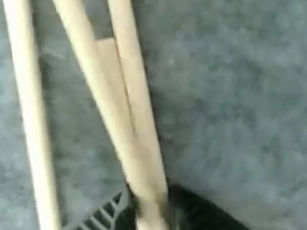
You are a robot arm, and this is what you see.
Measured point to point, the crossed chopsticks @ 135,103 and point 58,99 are 2.1 cm apart.
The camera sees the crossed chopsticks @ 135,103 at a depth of 11.1 cm.
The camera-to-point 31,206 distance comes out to 12.4 cm.
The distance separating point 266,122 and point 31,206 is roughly 7.3 cm.
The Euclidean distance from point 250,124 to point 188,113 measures 1.8 cm.
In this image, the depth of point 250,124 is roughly 11.5 cm.
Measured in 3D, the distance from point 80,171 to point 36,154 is 1.3 cm.
